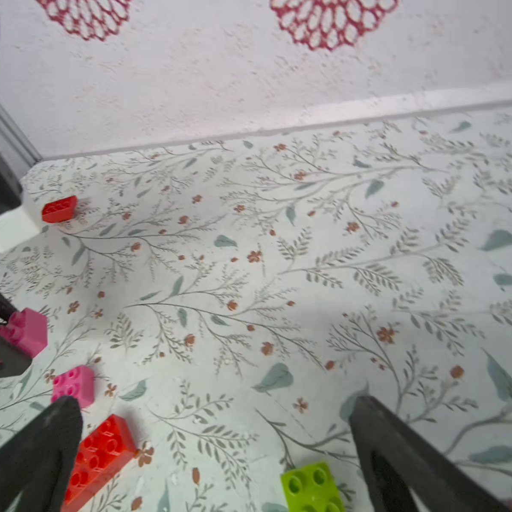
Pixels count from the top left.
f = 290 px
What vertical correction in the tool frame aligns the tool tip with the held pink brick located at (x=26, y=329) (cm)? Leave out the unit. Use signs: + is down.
6.0

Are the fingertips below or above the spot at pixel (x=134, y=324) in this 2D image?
below

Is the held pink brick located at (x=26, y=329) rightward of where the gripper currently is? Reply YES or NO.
NO

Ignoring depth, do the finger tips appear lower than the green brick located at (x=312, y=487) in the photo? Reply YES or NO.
NO

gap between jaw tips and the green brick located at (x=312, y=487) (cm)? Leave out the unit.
13.3

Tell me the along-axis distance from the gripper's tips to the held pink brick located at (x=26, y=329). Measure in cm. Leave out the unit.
10.7

